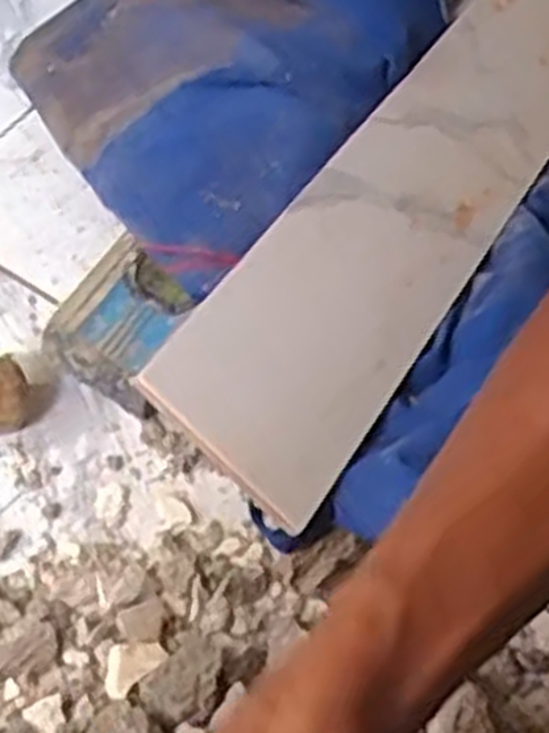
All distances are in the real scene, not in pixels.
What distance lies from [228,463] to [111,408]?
7.3 cm

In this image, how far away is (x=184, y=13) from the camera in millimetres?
553

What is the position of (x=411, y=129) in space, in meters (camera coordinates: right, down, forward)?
(0.072, -0.124, 0.547)

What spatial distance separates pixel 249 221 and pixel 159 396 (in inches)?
4.48

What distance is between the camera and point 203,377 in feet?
1.43

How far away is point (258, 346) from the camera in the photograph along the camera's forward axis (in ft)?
1.49

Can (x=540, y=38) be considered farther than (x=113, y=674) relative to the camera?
Yes

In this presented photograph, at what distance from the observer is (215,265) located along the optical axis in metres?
0.48

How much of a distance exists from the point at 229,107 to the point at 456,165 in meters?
0.13

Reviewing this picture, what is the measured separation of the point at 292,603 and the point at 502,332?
15.2 centimetres

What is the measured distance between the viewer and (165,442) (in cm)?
47.4

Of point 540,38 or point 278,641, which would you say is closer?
point 278,641

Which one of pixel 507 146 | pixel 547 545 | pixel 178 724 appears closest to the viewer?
pixel 547 545

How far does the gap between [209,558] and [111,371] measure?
0.301 ft

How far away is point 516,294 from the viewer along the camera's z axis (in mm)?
492

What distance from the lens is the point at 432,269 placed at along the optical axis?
0.52m

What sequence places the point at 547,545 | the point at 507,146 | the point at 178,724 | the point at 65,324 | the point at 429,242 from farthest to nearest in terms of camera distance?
1. the point at 507,146
2. the point at 429,242
3. the point at 65,324
4. the point at 178,724
5. the point at 547,545

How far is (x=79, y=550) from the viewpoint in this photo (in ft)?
1.45

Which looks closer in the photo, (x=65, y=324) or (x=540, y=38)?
(x=65, y=324)

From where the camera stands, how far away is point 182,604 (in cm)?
43.8

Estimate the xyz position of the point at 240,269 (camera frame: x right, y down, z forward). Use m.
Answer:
(-0.015, -0.043, 0.461)

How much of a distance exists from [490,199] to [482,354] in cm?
11.1

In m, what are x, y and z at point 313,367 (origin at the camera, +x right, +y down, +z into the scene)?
(0.017, 0.000, 0.465)
